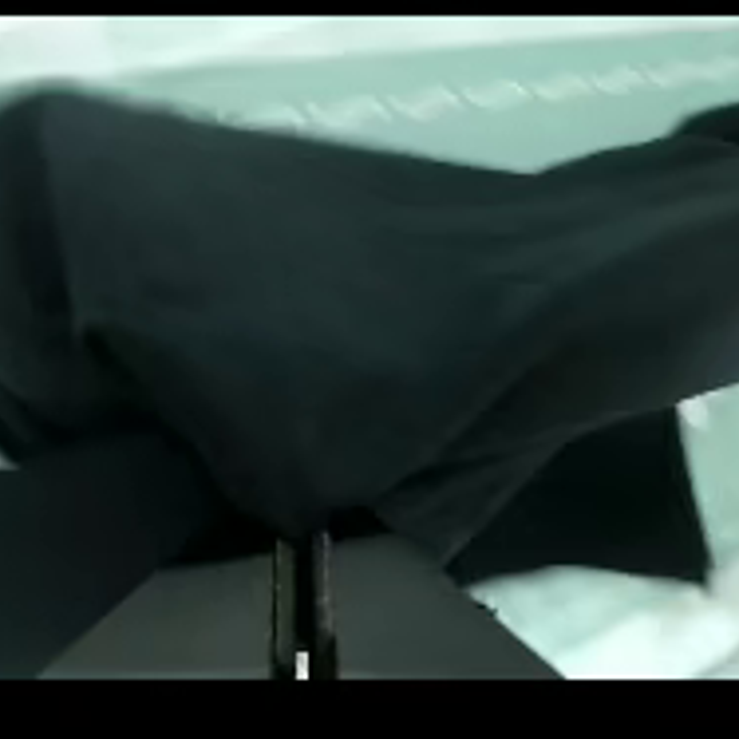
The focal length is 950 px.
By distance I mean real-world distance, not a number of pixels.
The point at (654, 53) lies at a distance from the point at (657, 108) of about 0.023 m.
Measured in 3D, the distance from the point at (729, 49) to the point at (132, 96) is 0.284 m.
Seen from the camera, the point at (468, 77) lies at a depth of 0.348 m.
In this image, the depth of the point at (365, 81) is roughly 0.322 m.
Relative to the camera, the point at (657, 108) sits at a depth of 0.409 m.
